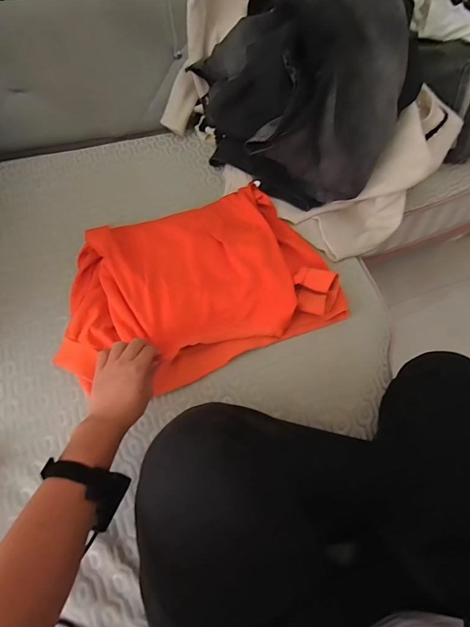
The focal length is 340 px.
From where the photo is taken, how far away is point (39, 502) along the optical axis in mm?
350

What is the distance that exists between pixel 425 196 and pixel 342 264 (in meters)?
0.30

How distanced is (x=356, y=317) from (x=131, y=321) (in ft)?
1.27

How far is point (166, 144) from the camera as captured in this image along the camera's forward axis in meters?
0.83

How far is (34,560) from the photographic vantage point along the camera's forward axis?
319 millimetres

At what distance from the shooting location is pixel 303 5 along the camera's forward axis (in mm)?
540

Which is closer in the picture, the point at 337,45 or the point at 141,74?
the point at 337,45

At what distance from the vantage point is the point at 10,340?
1.943ft

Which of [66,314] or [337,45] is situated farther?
[66,314]

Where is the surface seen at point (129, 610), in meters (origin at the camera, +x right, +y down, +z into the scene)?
(-0.132, 0.373, 0.420)

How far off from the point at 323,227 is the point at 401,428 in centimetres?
39.4

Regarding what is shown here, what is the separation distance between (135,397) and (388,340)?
455 millimetres

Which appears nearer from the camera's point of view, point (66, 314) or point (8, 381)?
point (8, 381)

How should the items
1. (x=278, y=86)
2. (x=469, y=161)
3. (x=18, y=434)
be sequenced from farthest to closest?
(x=469, y=161) → (x=278, y=86) → (x=18, y=434)

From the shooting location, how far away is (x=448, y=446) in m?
0.49

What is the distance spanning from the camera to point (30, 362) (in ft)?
1.88

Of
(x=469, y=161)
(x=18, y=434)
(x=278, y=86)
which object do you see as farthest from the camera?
(x=469, y=161)

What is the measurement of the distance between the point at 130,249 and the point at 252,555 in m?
0.50

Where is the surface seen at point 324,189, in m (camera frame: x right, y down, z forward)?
(0.171, -0.234, 0.653)

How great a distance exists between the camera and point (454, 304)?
1238mm

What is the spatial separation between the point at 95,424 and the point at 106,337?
0.583 ft

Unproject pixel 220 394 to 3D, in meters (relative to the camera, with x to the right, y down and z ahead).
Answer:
(-0.023, 0.133, 0.548)

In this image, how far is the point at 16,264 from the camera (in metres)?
0.66
